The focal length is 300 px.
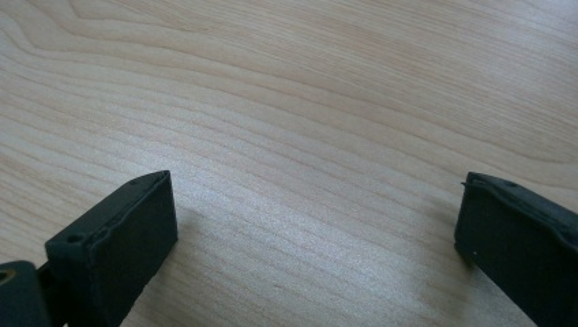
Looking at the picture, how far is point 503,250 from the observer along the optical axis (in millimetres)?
71

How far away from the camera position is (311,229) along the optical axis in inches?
4.04

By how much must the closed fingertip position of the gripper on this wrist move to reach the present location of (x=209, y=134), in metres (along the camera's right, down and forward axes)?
(-0.041, -0.018, 0.007)

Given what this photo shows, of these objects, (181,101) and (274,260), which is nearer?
(274,260)

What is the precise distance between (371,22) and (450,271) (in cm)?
11.8

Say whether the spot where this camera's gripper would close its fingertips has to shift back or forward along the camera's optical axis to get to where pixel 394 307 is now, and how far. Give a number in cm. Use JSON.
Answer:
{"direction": "back", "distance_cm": 2.0}

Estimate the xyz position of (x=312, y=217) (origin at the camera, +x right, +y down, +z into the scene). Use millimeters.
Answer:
(9, 19, 105)

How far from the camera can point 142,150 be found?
0.117 m

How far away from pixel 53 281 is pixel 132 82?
9.9 cm

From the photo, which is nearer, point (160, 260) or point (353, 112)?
point (160, 260)

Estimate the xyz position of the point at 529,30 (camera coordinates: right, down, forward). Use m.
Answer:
(0.118, -0.065, 0.144)

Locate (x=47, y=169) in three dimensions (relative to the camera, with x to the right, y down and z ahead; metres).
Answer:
(-0.093, 0.002, 0.113)

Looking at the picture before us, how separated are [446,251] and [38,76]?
0.183 metres

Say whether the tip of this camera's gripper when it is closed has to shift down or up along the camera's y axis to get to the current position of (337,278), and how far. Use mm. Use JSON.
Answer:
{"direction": "down", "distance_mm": 31}

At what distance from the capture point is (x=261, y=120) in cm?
12.2

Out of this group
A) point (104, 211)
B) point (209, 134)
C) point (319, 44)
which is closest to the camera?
point (104, 211)

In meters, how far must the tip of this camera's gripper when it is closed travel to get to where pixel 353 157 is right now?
0.019

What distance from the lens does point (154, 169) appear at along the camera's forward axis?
113 mm

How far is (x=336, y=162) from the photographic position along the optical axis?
0.373 ft

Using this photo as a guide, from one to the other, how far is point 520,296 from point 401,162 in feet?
0.184

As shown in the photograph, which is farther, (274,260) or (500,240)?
(274,260)

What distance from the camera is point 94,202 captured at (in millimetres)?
107

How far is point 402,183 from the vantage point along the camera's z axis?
110 mm

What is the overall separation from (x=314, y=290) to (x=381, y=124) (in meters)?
0.069

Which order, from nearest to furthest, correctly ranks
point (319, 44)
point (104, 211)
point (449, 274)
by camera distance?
point (104, 211) → point (449, 274) → point (319, 44)

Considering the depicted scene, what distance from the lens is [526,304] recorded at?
66 millimetres

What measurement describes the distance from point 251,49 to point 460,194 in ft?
0.354
